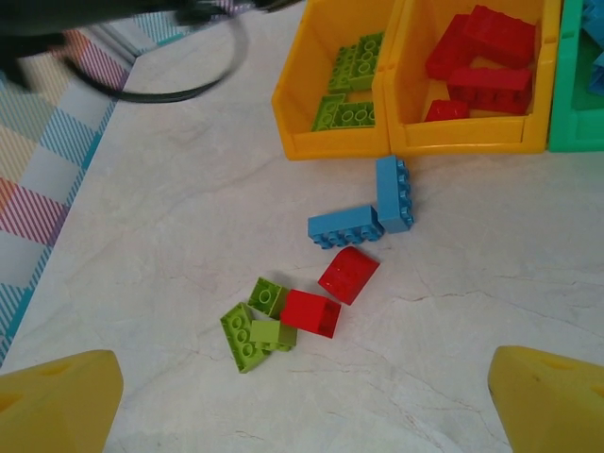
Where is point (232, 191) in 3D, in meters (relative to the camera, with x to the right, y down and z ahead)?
(-0.083, -0.047, 0.478)

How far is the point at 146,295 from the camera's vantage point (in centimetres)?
48.6

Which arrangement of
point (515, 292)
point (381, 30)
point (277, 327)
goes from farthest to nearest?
point (381, 30)
point (277, 327)
point (515, 292)

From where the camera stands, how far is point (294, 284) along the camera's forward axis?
0.375 metres

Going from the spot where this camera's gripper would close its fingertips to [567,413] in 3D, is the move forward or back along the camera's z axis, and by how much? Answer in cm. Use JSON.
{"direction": "back", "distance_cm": 2.5}

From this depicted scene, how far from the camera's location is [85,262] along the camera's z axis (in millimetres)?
595

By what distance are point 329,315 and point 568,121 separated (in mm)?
230

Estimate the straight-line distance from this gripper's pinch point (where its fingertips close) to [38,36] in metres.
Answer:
0.127

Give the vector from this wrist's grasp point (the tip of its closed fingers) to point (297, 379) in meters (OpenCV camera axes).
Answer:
(-0.001, 0.102, 0.241)

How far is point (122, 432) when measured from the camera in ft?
1.367

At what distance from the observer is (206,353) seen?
39.9 cm

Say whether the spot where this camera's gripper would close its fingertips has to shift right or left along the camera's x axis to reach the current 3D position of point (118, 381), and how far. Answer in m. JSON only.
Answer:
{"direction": "left", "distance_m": 0.047}

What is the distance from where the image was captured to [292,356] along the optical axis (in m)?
0.346

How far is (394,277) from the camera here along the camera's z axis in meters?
0.324

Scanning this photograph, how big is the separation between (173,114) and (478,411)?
0.601m

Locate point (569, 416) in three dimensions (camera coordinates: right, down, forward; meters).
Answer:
(0.050, 0.035, 0.067)

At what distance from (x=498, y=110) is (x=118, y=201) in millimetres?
562

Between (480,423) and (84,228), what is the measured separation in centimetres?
64.2

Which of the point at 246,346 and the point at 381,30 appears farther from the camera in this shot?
the point at 381,30

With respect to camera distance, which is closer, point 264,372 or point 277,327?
point 277,327

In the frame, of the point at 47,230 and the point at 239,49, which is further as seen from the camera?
the point at 47,230

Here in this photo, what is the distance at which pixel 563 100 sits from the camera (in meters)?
0.251

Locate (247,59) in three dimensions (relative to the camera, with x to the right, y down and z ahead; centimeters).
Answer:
(-7.8, -26.3, 57.9)

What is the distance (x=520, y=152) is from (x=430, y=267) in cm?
11.3

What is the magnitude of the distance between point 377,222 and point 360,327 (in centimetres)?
9.3

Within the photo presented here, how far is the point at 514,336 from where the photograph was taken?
0.263 m

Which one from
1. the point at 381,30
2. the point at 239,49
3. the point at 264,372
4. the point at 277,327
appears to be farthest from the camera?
the point at 239,49
